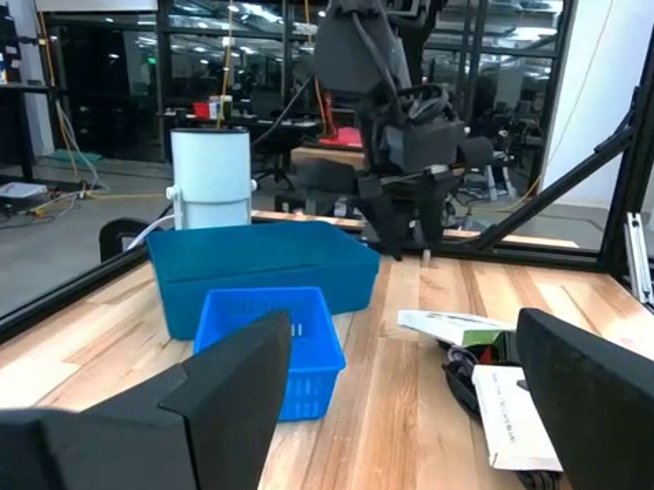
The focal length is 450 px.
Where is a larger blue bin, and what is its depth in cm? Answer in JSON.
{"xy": [287, 253], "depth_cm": 66.9}
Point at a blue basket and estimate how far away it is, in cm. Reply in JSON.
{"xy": [234, 307], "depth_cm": 45.2}
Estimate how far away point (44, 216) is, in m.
3.570
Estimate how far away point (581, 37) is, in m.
3.753
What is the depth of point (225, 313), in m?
0.446
